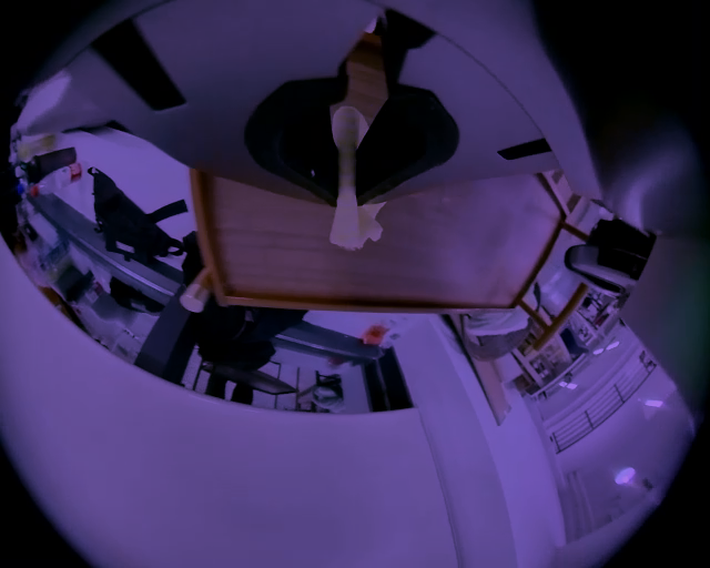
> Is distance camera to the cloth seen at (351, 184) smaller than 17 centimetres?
Yes
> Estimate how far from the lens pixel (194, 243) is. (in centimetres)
37
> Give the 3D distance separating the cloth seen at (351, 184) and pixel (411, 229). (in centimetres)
12
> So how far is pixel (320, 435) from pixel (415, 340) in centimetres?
62
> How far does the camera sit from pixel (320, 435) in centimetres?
33
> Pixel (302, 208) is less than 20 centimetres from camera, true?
Yes
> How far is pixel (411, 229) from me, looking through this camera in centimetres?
19
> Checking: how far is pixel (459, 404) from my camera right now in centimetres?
49
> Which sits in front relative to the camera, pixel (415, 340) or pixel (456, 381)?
pixel (456, 381)
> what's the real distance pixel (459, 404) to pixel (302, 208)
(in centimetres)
79
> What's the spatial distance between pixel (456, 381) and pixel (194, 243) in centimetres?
102
